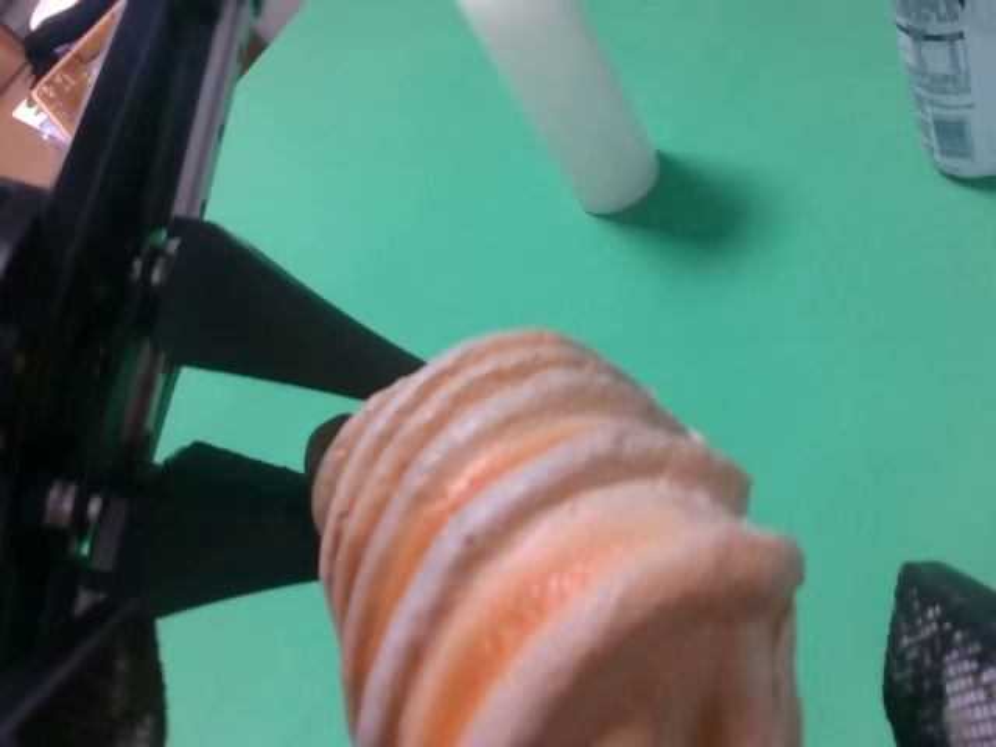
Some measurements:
### Checking alignment with the blue-capped bottle at 950,94: does the arm go left or right? Answer in JSON.
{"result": "right"}

### How far sideways, vertically and forward or back is the tall white cylinder at 568,101 from the tool tip (mm)? Answer in JSON. Positive means right and up and forward.
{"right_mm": 35, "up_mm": 23, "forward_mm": 390}

### Determine the axial distance between the fingertips and the blue-capped bottle at 950,94. Give it in mm. Answer in JSON.
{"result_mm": 311}

